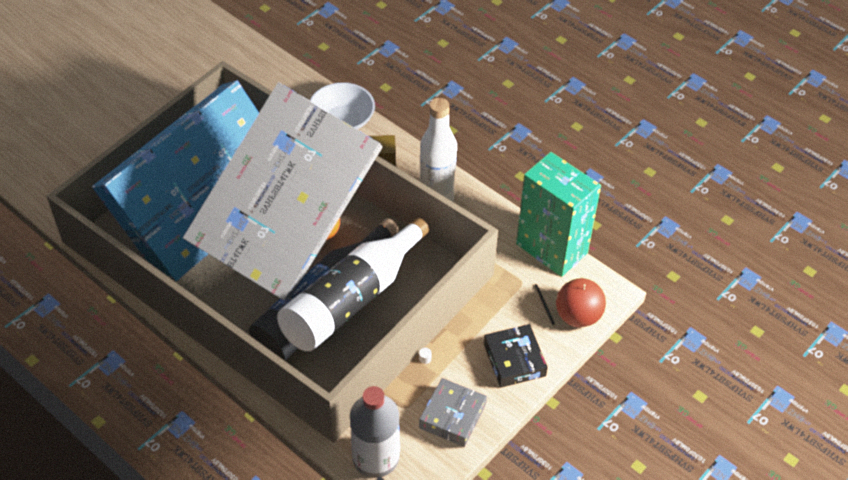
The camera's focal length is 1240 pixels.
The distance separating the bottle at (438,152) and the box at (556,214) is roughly 22 centimetres.
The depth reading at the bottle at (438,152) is 201 centimetres.
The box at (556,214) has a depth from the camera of 194 centimetres.
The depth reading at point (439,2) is 386 centimetres.
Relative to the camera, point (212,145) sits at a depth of 202 centimetres.
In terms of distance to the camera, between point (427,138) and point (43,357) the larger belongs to point (43,357).
